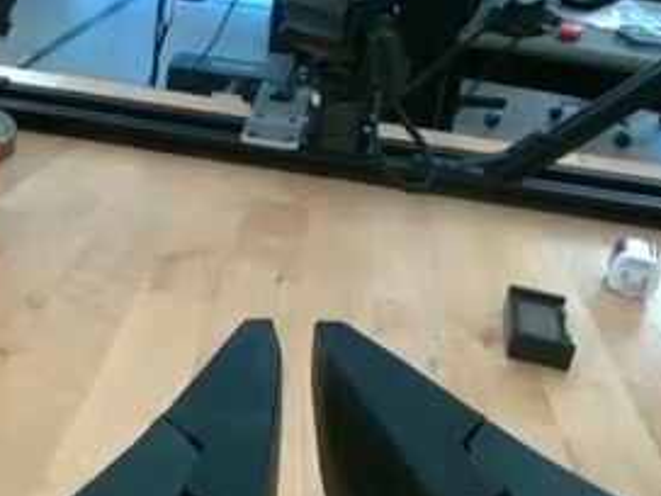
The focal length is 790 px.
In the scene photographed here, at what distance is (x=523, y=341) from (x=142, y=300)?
8.67 inches

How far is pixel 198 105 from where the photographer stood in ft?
2.453

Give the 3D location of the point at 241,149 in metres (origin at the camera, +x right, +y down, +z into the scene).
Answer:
(-0.078, -0.085, 0.672)

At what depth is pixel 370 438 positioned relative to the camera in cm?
7.9

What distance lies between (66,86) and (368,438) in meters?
0.732

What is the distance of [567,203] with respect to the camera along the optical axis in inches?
27.02

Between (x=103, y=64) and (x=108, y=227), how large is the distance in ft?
9.858

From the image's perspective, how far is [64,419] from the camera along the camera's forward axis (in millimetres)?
354

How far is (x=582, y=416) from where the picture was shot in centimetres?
43.5

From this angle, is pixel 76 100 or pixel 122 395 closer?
pixel 122 395

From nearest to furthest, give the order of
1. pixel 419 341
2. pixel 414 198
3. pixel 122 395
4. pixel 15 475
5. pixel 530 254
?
pixel 15 475, pixel 122 395, pixel 419 341, pixel 530 254, pixel 414 198

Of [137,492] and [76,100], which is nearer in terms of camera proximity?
[137,492]

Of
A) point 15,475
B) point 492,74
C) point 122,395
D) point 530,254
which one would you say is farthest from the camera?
point 492,74

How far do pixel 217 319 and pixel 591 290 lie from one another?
268 millimetres

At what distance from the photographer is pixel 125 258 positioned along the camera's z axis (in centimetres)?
49.5

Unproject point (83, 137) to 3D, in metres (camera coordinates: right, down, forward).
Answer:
(-0.218, -0.098, 0.670)

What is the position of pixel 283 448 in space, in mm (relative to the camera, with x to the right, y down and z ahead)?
(-23, 92, 368)

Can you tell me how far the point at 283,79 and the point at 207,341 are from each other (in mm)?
451

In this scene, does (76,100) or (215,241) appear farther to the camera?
(76,100)

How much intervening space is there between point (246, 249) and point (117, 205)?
0.105m

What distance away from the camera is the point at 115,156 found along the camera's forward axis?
642mm

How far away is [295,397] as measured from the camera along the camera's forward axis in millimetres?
403

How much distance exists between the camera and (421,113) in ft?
3.464
